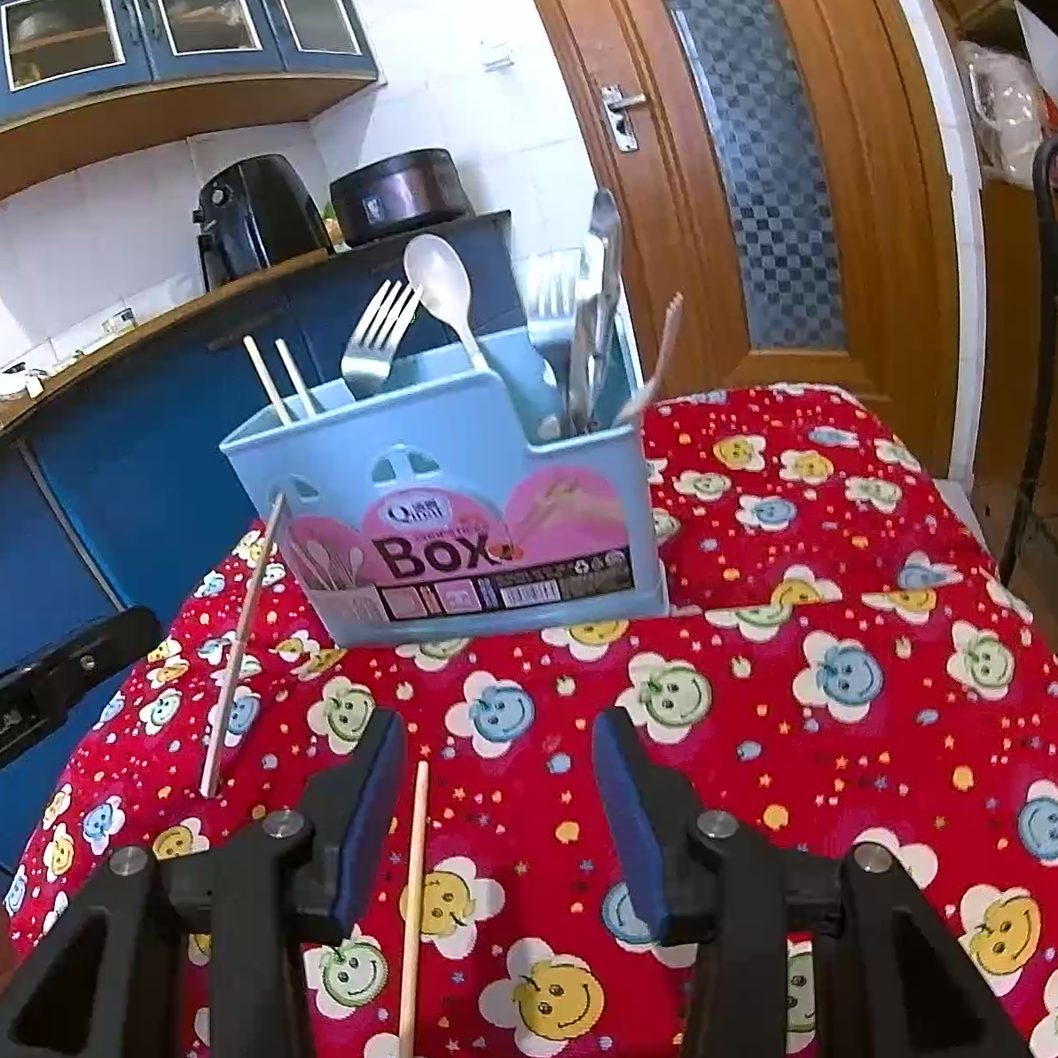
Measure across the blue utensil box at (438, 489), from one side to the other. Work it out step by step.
Real span ≈ 14.3 cm
Opposite edges: (416, 354), (463, 637)
Span in pixels = sqrt((463 - 416)^2 + (637 - 354)^2) = 287 px
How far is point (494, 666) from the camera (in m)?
0.247
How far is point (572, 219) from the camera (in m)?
1.147
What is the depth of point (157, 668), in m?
0.348
